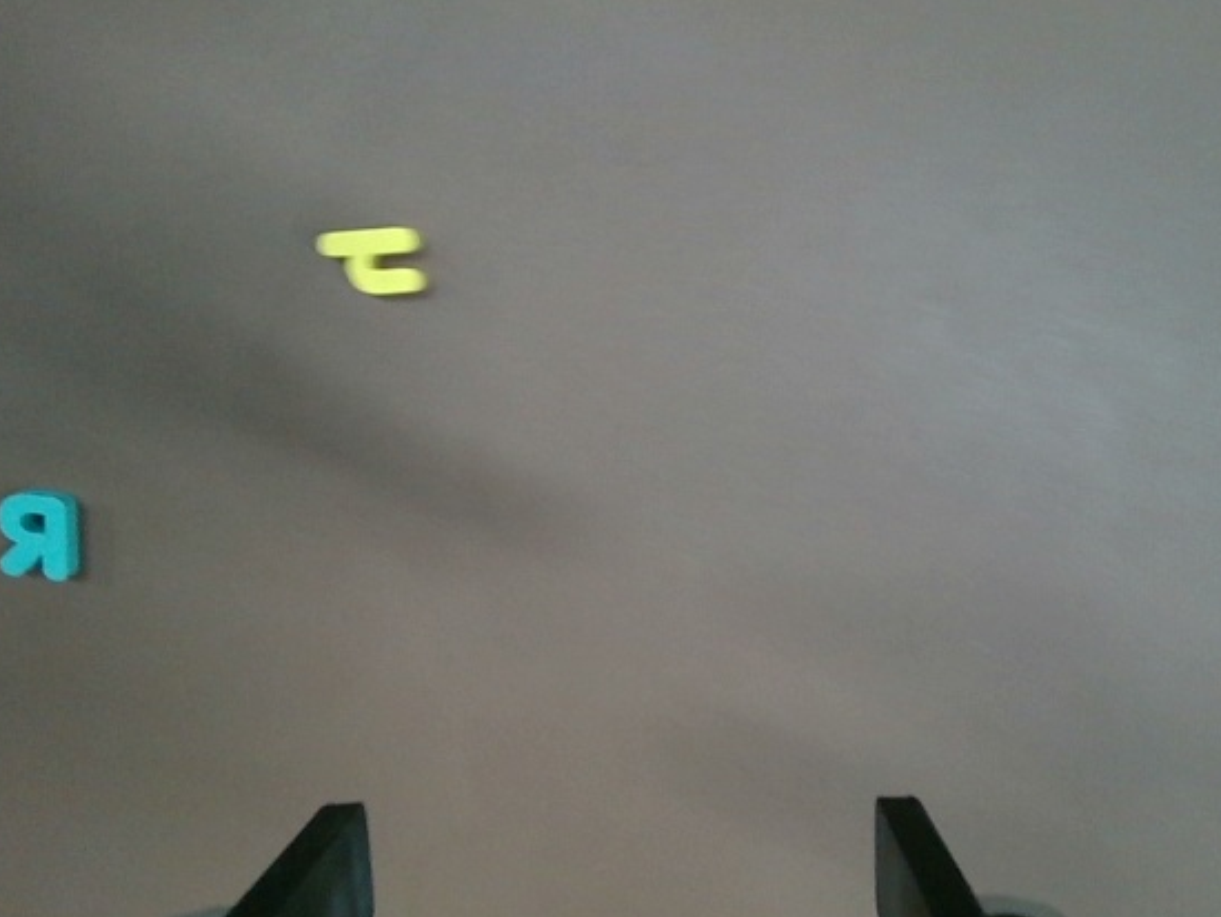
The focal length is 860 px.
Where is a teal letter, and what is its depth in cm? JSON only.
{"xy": [38, 522], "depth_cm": 33.7}
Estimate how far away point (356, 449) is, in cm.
33.9
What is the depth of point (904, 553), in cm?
36.4
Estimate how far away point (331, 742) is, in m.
0.370
